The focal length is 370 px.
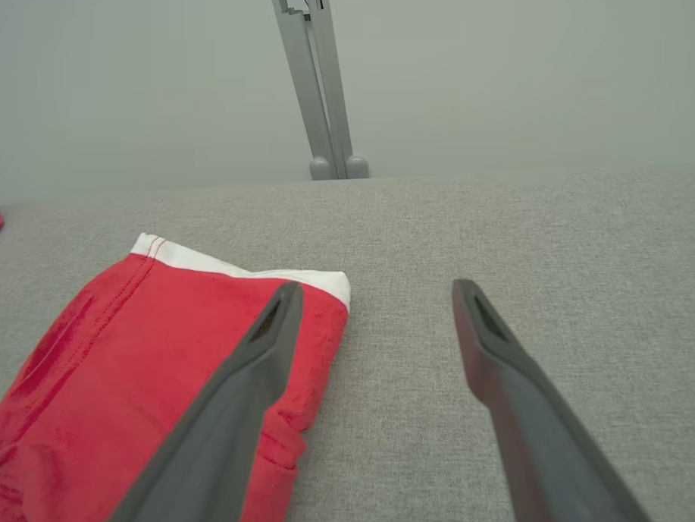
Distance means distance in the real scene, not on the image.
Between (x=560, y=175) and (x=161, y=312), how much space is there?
353 mm

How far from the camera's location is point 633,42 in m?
0.478

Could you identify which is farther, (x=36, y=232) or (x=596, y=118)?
(x=596, y=118)

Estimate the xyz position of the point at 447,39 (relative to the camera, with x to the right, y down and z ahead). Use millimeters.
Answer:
(141, -312, 519)

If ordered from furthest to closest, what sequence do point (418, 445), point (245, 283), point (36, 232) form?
point (36, 232) > point (245, 283) > point (418, 445)

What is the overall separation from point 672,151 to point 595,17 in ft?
0.863

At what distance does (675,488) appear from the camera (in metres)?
0.159

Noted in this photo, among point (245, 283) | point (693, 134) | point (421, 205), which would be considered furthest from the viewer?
point (693, 134)

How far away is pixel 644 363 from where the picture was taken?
0.201m

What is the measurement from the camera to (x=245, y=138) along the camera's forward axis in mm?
683

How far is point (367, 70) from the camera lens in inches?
22.40

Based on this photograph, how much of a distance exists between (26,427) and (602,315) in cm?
32.0

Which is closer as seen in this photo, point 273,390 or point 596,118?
point 273,390

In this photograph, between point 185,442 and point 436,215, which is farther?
point 436,215

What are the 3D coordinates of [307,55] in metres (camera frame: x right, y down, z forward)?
(-0.060, -0.311, 0.568)

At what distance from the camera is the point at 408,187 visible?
0.366 m

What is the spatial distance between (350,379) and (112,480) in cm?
12.1

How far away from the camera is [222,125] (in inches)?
26.48

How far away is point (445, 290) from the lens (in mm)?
255

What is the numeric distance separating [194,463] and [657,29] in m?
0.681

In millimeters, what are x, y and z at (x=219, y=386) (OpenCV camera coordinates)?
(-25, 24, 73)

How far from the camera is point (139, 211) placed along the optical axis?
401 millimetres

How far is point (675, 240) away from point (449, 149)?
16.35 inches
